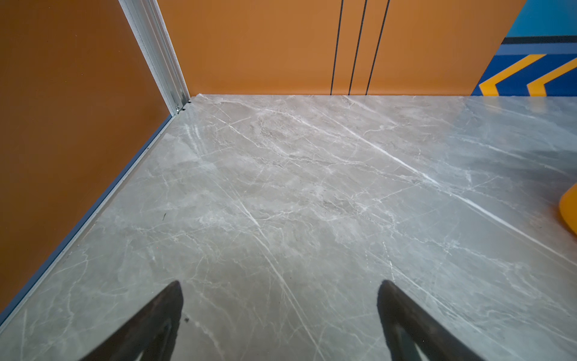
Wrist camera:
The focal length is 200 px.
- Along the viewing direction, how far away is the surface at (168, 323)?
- ~8.0 cm.
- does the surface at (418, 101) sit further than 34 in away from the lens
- No.
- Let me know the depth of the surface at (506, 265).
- ~17.5 cm.
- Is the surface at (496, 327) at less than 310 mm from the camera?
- Yes.
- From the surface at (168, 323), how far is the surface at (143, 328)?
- ~1.6 cm.
